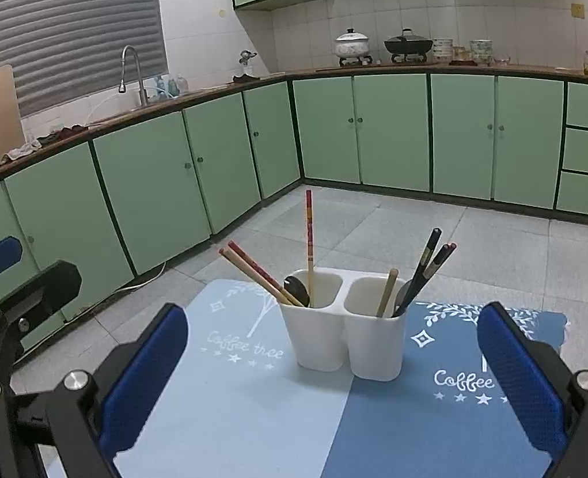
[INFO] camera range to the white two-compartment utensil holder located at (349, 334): 393 millimetres
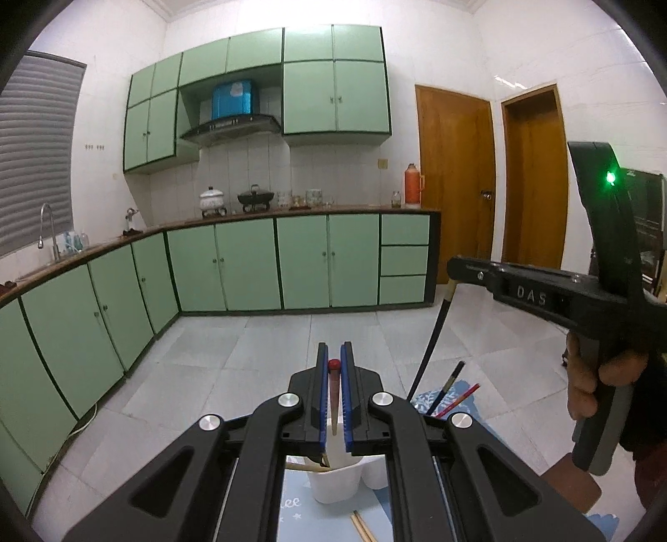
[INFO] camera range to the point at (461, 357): 1360 millimetres
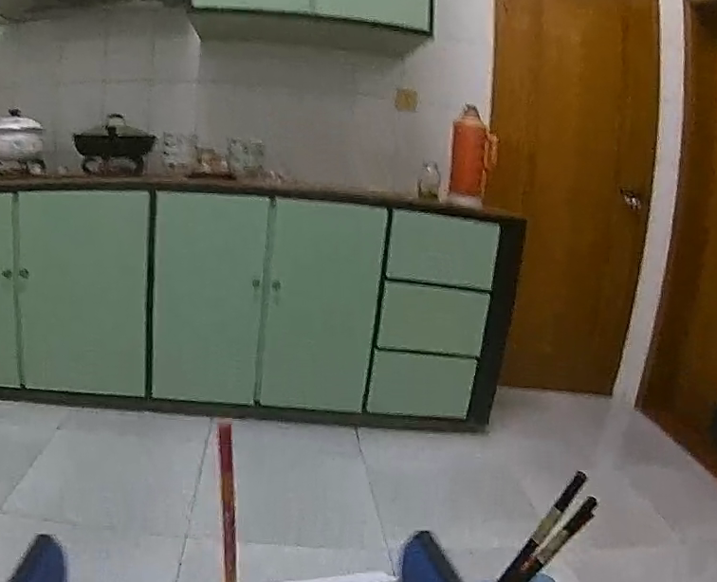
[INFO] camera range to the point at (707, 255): 2455 millimetres
